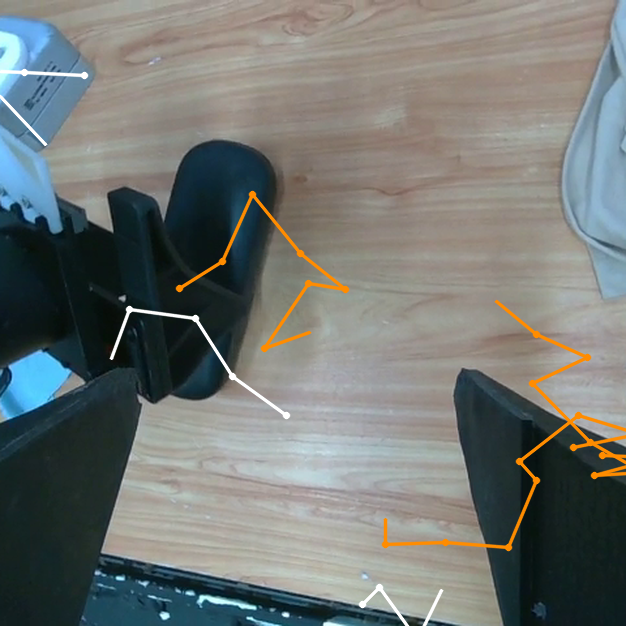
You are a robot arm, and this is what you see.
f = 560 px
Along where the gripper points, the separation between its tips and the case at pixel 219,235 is 173 mm.
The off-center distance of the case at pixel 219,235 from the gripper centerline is 54 mm to the left.
